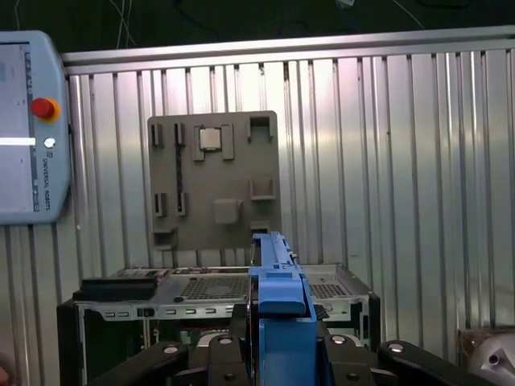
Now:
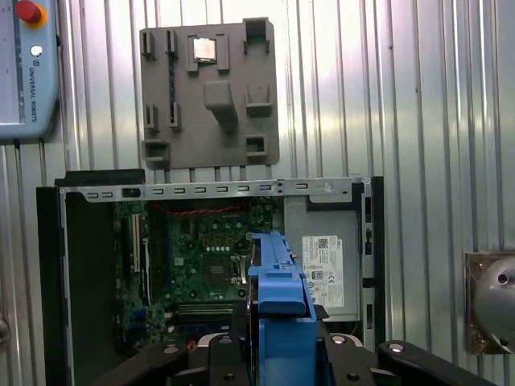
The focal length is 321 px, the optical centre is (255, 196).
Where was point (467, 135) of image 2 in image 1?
[461, 218]
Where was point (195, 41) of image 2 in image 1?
[201, 131]
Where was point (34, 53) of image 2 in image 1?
[47, 145]
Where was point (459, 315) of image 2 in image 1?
out of view
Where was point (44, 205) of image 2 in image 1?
[64, 323]
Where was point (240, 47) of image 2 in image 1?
[244, 136]
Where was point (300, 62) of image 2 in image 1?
[302, 148]
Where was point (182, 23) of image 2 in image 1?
[188, 112]
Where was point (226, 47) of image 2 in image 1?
[231, 137]
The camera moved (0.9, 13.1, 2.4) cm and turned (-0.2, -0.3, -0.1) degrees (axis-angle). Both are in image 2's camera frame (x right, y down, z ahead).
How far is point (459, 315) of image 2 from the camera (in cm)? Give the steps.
Same point in image 1: out of view, so can't triangulate
Depth by eye: about 50.2 cm
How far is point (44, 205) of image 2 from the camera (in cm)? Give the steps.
Same point in image 1: (64, 323)
Lens distortion: small
With the camera's turn undone = (64, 323) rotated by (0.2, 0.3, 0.1) degrees = (66, 321)
Parallax in y = 321 - 205 = 116 px
Pixels from centre = 321 - 196 = 125 px
Depth = (focal length * move down - pixels from centre * move ahead) / parallax = (321 * 13.1 - 125 * 2.4) / 116 = (4205.1 - 300) / 116 = 3905.1 / 116 = 33.7 cm
